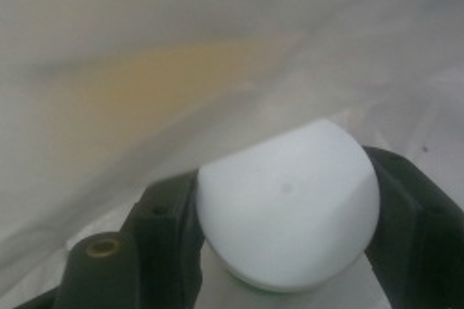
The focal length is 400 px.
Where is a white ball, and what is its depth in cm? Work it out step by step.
Location: (288, 195)
Edge pixels: (211, 245), (377, 179)
Apparent size = √((377 - 211)² + (245 - 179)²) = 179 px
True size ≈ 3.6 cm
Distance from the camera = focal length · true size / apparent size = 400 · 3.6 / 179 = 8.0 cm
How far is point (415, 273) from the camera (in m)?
0.07
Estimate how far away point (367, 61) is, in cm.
18.3
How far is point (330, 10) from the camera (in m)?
0.20
